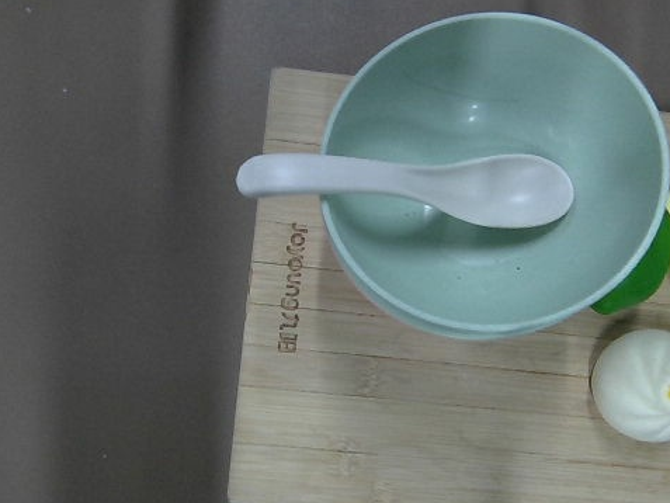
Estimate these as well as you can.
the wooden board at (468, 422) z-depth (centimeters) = 35
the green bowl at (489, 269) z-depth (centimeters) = 29
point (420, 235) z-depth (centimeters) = 30
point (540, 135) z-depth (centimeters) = 30
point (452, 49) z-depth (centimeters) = 28
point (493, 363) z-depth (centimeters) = 35
